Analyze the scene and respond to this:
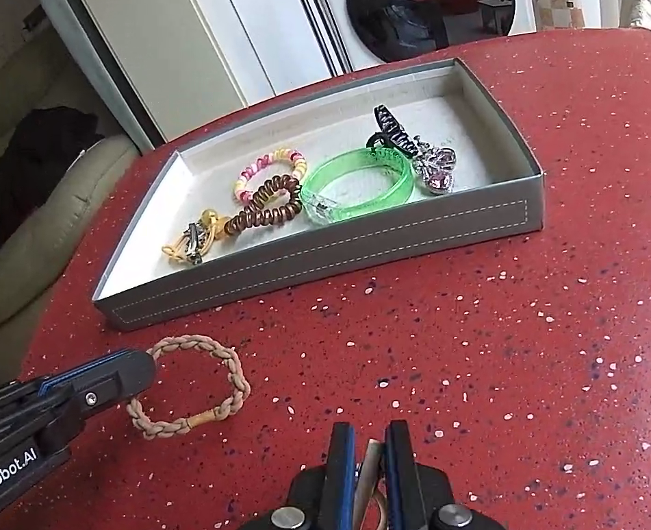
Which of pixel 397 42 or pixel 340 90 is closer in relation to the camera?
pixel 340 90

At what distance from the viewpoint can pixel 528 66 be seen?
0.365 meters

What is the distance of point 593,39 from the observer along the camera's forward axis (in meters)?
0.384

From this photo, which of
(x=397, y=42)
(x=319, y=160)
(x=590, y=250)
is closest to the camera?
(x=590, y=250)

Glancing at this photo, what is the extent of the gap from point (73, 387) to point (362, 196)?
0.204 metres

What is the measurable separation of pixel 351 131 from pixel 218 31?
828 mm

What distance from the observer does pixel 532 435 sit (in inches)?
5.41

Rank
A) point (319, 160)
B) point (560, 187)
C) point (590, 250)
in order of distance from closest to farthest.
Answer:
point (590, 250)
point (560, 187)
point (319, 160)

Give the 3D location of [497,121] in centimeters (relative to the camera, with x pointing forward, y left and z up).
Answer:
(25.5, -11.2, 10.0)

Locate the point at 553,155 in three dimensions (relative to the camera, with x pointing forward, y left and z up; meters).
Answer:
(0.249, -0.150, 0.079)

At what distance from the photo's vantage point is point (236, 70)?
1021 mm

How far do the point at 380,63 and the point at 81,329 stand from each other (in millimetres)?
1171

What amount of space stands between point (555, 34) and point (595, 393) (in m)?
0.478

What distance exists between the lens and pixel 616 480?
0.110m

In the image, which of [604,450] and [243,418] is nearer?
[604,450]

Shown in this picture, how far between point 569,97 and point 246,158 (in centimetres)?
30.0

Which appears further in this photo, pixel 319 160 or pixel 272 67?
pixel 272 67

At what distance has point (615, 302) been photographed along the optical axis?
0.161 m

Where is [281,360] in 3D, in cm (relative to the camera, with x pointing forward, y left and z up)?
(21.0, 2.3, -4.8)

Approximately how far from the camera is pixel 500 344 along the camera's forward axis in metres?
0.170

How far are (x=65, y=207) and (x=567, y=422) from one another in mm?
1043

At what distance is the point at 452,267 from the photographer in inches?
8.33

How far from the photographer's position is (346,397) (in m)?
0.181
